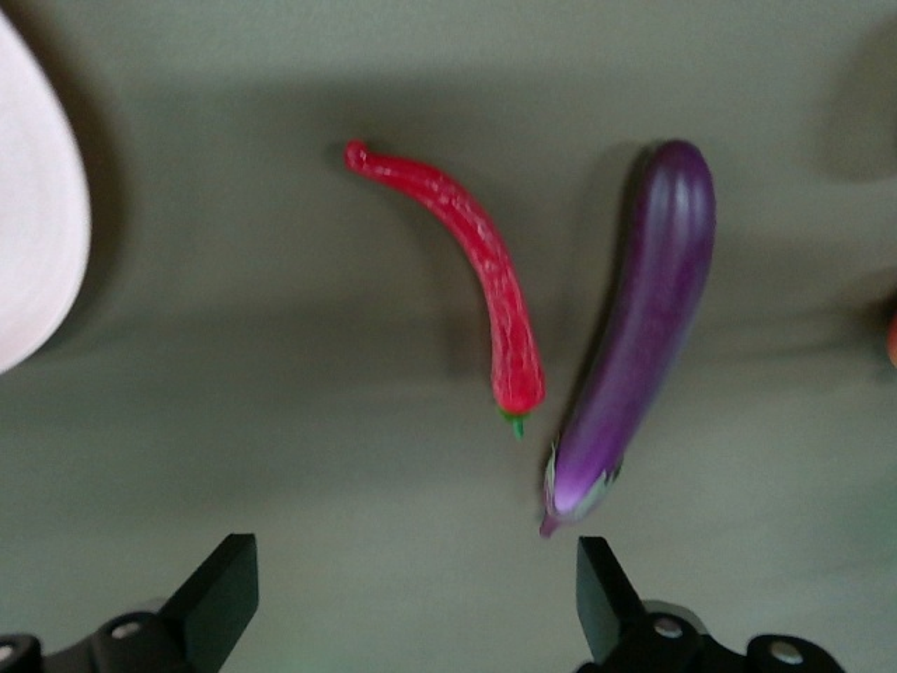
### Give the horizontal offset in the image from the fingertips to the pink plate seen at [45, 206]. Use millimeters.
Left: 148 millimeters.

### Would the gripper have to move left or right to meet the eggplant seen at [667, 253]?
Right.

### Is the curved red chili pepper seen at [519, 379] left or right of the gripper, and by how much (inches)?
Right: 1.7 inches.

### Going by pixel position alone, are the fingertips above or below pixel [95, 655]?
Above.

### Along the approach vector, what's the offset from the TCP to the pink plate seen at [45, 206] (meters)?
Approximately 0.054 meters.

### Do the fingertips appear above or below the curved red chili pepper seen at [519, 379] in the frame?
Below.

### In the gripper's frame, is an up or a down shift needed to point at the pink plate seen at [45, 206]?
Up.

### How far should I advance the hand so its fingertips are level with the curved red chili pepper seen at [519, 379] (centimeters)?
Approximately 12.0 centimeters.

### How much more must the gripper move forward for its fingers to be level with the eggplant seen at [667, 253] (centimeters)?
Approximately 9.5 centimeters.

